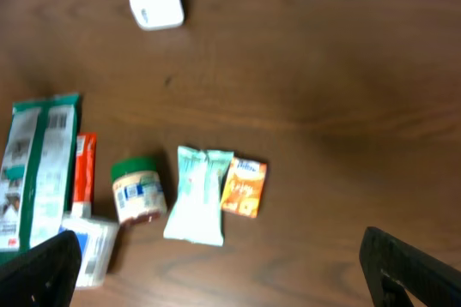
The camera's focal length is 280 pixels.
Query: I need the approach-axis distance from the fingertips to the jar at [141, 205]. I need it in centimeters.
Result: 23.1 cm
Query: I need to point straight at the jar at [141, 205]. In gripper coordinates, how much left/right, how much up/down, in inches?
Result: Left 3.9 in, then down 5.7 in
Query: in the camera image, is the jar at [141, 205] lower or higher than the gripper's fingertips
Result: Higher
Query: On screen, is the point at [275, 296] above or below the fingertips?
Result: Below
